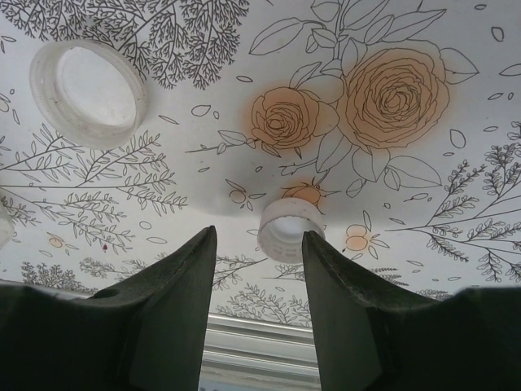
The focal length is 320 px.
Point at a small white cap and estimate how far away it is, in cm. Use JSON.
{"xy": [288, 217], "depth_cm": 14.6}
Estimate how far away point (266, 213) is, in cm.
15.1
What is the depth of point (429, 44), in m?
0.107
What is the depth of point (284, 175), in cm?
14.3
